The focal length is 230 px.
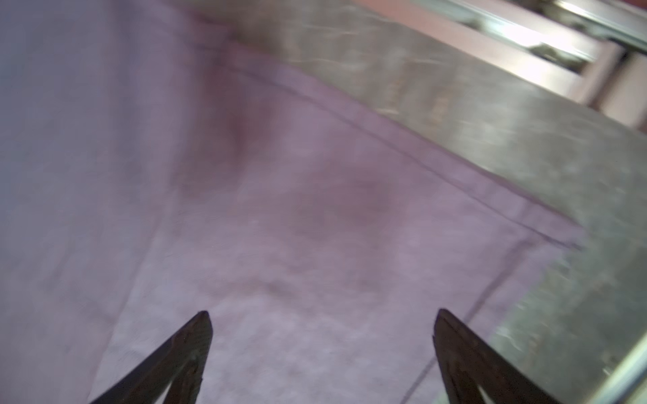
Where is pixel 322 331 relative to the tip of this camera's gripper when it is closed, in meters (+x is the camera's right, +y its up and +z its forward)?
(0.003, -0.040, 0.069)

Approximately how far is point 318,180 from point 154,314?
170 millimetres

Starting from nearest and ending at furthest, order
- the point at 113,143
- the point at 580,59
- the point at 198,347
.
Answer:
1. the point at 198,347
2. the point at 580,59
3. the point at 113,143

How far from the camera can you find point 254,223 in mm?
159

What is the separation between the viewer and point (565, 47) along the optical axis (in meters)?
0.132

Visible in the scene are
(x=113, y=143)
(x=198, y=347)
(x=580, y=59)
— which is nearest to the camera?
(x=198, y=347)

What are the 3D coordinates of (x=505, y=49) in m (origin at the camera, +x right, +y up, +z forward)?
(0.111, 0.082, 0.136)

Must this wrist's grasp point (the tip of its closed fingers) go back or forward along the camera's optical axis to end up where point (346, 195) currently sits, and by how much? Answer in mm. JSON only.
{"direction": "forward", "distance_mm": 51}

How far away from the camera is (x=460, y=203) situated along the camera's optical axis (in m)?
0.136

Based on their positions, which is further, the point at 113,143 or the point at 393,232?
the point at 113,143

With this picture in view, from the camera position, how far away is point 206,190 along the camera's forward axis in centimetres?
16.0

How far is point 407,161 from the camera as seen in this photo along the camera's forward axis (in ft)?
0.449

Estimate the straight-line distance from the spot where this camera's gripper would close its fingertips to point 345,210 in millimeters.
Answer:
70

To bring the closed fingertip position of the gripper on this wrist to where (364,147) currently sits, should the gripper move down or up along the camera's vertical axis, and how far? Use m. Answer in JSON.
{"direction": "up", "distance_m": 0.078}

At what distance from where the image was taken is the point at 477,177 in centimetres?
13.2

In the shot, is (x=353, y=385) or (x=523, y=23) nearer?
(x=523, y=23)

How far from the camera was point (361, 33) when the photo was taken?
13.0 centimetres

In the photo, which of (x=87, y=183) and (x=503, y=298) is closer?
(x=503, y=298)

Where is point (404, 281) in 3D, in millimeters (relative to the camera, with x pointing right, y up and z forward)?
(55, -52, 148)

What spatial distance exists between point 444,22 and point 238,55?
129mm

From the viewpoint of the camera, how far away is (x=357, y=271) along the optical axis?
15.2 cm

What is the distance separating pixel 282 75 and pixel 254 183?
0.067 meters

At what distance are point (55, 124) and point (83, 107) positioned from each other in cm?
3.0

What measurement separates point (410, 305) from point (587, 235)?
0.344 feet

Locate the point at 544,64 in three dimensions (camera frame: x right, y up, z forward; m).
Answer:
(0.132, 0.073, 0.134)

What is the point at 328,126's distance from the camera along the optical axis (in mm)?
141

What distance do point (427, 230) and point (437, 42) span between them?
0.101m
